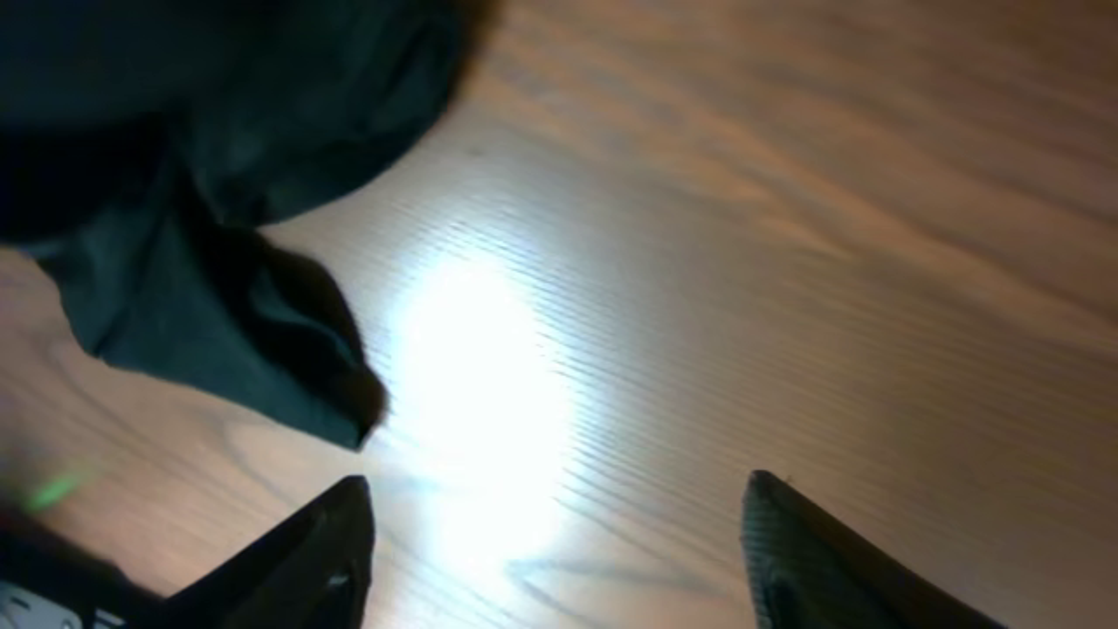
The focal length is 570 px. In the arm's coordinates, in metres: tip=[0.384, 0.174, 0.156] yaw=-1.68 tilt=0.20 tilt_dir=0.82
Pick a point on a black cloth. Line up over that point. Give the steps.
Black cloth: at (212, 112)
Going straight down, the gripper lands at: (617, 277)
Gap right in the image ≈ -0.185 m
Gap up in the image ≈ 0.071 m
Image right, in the arm's axes = (cos(yaw), sin(yaw)) = (cos(-1.68), sin(-1.68)) = (-0.109, -0.994)
Image up, in the arm's axes = (-sin(yaw), cos(yaw)) = (0.994, -0.109)
Move = gap right × image right + gap up × image up = -0.185 × (-0.109, -0.994) + 0.071 × (0.994, -0.109) = (0.091, 0.176) m
Target = tip + move = (0.384, 0.174) + (0.091, 0.176) = (0.475, 0.350) m
Distance to move = √(0.091² + 0.176²) = 0.198 m
Lined up before moving (within 0.02 m)? 0.198 ≥ 0.02, so no
